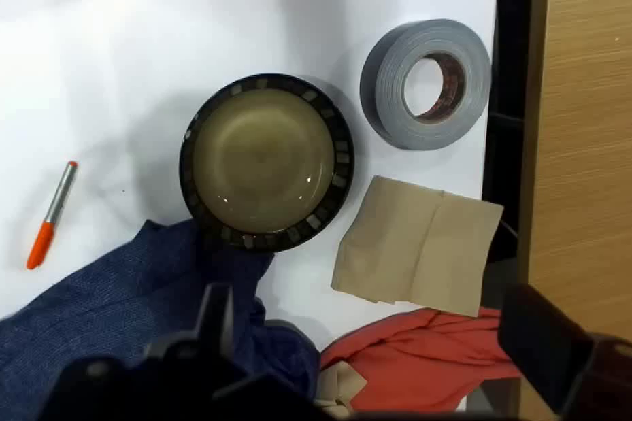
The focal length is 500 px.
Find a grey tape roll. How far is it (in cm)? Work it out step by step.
Pixel: (471, 54)
Opposite edges: (360, 84), (490, 84)
Span in the image = 490 - 360 = 130 px
True span ≈ 15.7 cm
Depth = focal length * true span / span in the image = 500 * 15.7 / 130 = 60.4 cm
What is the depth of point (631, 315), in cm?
76.4
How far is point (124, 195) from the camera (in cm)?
58.5
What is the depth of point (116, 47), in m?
0.525
